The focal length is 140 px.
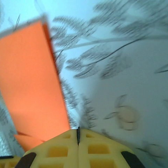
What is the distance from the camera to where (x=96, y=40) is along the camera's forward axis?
0.217 ft

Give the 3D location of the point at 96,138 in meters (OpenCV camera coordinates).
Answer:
(0.007, 0.030, 0.076)

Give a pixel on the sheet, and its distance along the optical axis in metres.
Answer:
[28,88], 0.117 metres

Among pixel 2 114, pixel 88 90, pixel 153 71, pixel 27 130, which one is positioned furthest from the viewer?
pixel 2 114

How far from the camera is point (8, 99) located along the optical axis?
0.497 ft

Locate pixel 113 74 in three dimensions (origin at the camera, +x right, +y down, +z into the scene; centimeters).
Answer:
(1.4, -0.4, 6.6)

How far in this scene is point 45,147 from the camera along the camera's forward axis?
6.7 centimetres

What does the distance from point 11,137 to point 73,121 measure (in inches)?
6.07

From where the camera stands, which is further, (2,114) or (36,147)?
(2,114)

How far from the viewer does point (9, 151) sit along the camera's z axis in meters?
0.23

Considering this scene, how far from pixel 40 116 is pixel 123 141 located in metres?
0.08

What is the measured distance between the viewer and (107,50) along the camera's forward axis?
6.5 cm

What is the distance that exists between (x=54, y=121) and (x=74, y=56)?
0.06 m

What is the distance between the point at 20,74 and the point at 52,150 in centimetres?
7.5

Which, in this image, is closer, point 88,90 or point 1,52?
point 88,90

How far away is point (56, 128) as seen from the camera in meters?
0.11

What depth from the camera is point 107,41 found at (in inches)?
2.48

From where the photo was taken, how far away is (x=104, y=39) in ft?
0.21
